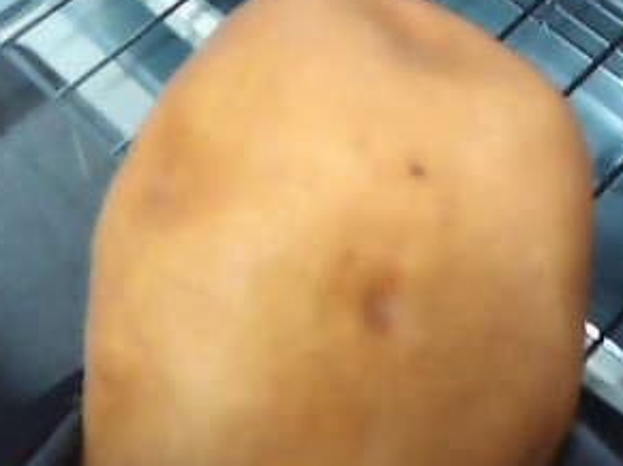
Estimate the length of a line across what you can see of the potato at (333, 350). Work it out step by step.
True size ≈ 5.3 cm
Edge pixels: (87, 333), (580, 368)
Apparent size = √((580 − 87)² + (368 − 333)²) = 494 px
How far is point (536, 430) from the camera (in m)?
0.102
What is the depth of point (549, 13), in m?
0.331
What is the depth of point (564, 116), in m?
0.110
